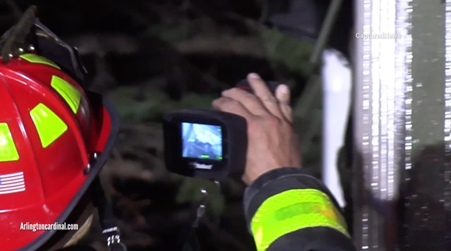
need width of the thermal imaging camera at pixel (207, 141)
0.110 m
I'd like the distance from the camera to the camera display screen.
1.201 m
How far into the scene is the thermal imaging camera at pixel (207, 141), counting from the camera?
1.195 m
